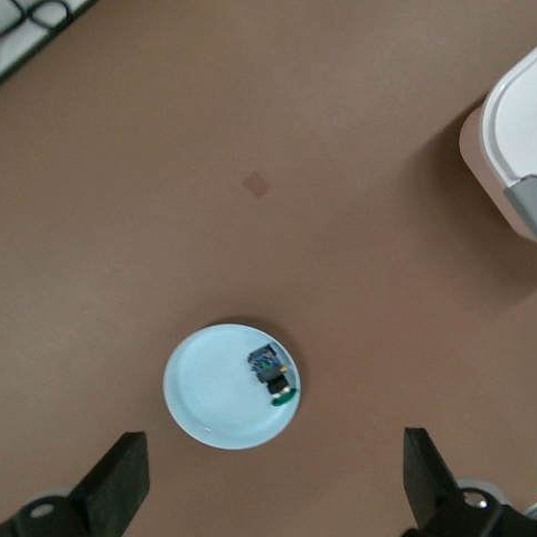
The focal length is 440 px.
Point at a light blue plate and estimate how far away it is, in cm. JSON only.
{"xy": [218, 402], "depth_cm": 61.2}
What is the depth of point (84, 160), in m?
0.547
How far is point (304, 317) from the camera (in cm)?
59.3
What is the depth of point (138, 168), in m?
0.550
